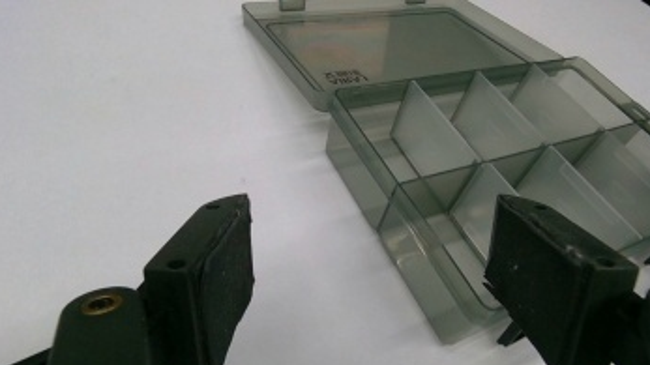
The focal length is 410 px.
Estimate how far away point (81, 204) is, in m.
0.184
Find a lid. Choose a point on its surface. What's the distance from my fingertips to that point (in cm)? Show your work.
Where the fingertips would meet: at (382, 231), depth ≈ 11.2 cm
Lid: at (364, 42), depth ≈ 30.7 cm
Ahead = object depth − fingertip depth = 30.7 − 11.2 = 19.5 cm
Right of the fingertips ≈ 0.4 cm
Down from the fingertips ≈ -14.1 cm
Straight-line distance = √(ahead² + right² + down²) = √(19.5² + 0.4² + (-14.1)²) = 24.1 cm
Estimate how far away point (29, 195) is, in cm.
18.1
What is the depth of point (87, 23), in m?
0.259
